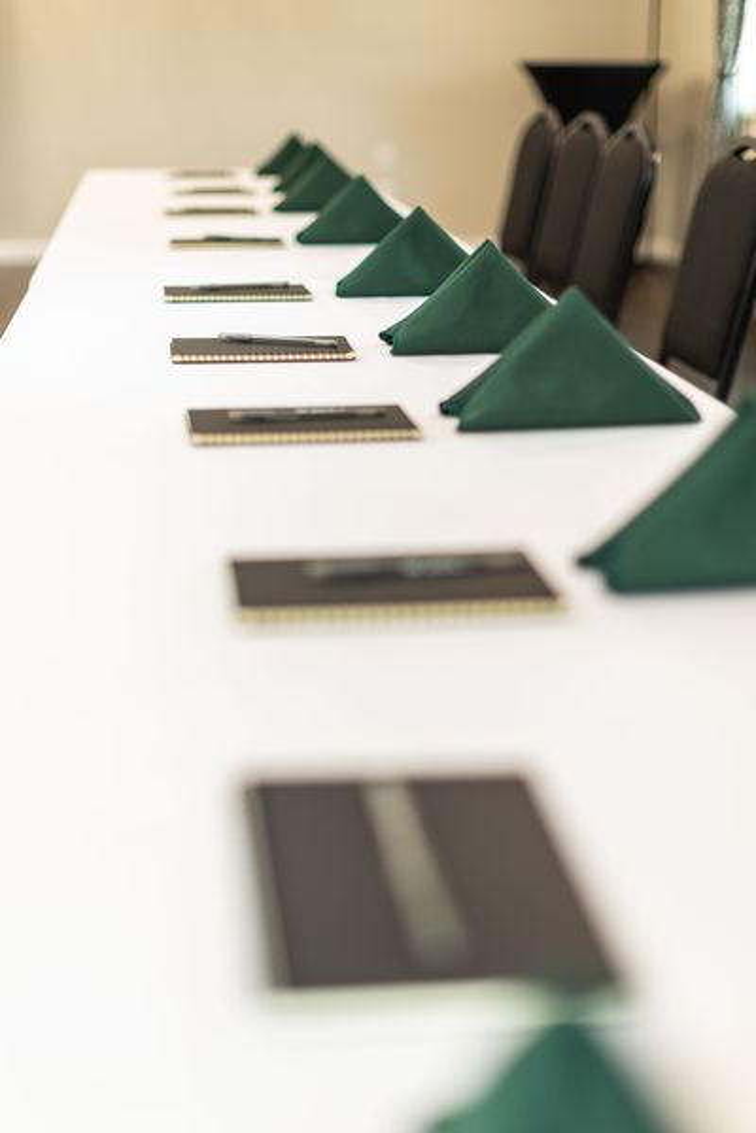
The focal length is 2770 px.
> Find the depth of the black notepad seen at [416, 886].
Around 1.44 m
> Give the true size of the black pen seen at [407, 569] along its longest axis.
Around 0.13 m
> Which one is less deep in the scene, the folded triangular napkin seen at [567, 378] or the black pen seen at [407, 569]?
The black pen
